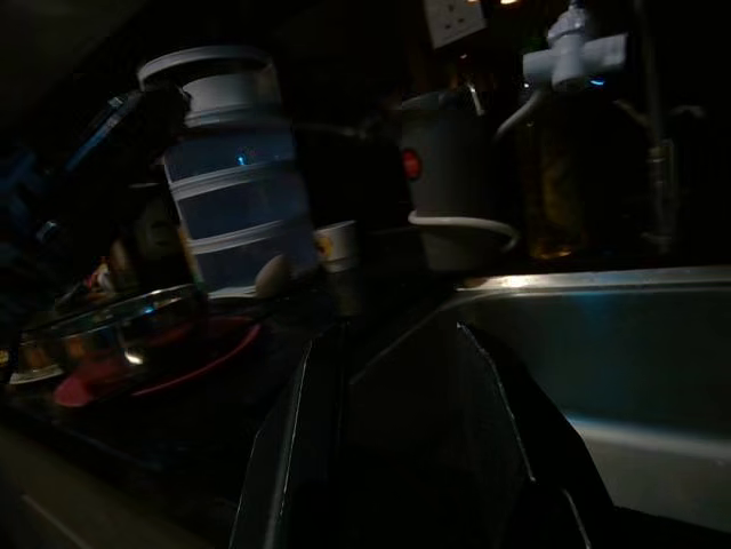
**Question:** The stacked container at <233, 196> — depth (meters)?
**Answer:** It's roughly 0.760 meters from the lens.

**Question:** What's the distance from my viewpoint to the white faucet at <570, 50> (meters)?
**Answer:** The white faucet at <570, 50> sits about 0.401 meters away.

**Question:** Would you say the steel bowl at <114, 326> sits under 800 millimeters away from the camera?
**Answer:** Yes

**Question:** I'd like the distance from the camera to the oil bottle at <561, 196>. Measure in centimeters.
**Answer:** The oil bottle at <561, 196> sits about 52.7 centimeters away.

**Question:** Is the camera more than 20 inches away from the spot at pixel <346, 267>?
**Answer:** Yes

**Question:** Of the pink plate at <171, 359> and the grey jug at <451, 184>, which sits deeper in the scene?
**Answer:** That's the grey jug.

